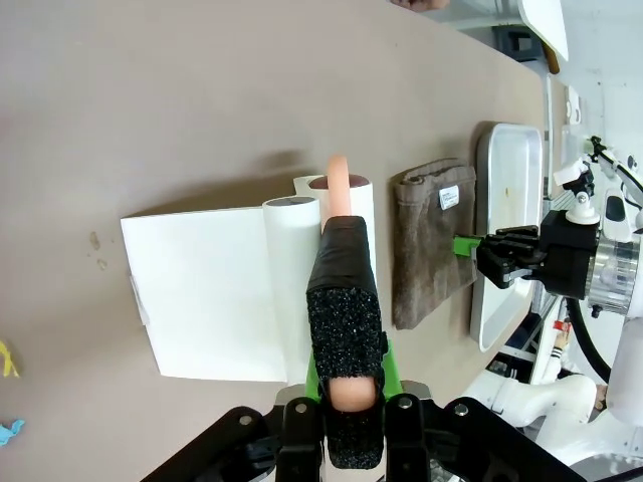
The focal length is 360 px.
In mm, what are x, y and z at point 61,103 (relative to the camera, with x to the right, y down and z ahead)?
(-136, -74, 146)

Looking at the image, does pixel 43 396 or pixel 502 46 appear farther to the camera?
pixel 502 46

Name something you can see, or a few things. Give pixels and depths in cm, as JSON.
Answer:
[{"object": "white sheet", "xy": [202, 302], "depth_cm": 18.9}]

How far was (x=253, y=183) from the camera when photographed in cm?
23.9

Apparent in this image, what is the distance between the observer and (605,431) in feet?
1.786

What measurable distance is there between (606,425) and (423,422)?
32.83 inches

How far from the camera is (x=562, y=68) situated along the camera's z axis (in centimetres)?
247.2

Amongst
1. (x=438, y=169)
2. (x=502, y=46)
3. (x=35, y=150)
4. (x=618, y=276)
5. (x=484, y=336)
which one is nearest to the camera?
(x=35, y=150)

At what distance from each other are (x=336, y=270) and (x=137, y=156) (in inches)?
5.62

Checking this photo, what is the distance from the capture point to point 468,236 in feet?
1.375

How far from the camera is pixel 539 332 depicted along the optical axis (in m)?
1.977

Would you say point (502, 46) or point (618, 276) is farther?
point (502, 46)

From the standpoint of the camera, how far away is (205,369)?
204mm

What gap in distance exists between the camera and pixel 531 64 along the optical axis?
2.606 metres

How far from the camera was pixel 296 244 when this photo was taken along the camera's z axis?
0.520 feet

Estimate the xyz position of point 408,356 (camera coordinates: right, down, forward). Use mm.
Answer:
(106, 135, 422)

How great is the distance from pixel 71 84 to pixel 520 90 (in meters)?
0.695

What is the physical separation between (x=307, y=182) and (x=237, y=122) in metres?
0.063
